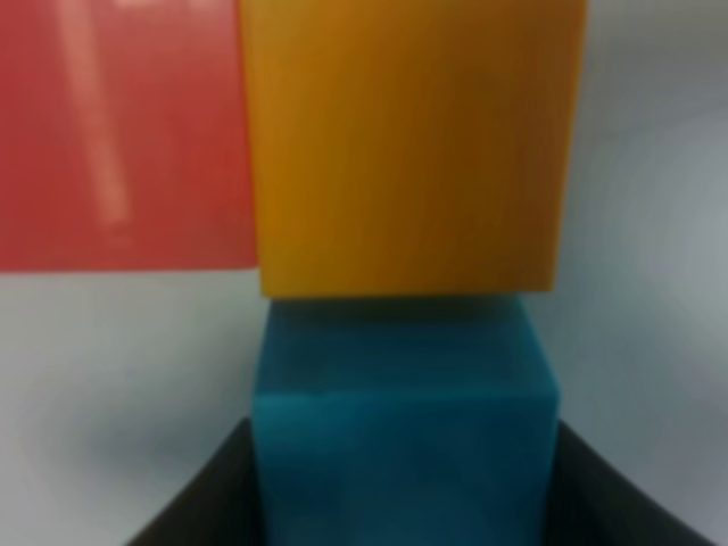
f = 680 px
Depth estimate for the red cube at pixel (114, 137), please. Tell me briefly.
Close to 105mm.
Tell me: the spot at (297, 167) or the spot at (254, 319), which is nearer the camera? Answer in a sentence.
The nearer one is the spot at (297, 167).
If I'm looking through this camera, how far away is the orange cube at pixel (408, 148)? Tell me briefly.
Close to 89mm.
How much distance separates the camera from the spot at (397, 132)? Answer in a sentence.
That's 89mm.
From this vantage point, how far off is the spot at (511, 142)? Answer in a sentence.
Its depth is about 90mm.
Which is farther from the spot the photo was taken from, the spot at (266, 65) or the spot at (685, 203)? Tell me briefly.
the spot at (685, 203)
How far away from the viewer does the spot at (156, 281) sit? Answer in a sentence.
It's about 130mm away.
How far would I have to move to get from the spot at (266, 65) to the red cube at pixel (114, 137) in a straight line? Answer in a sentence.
The distance is about 33mm.
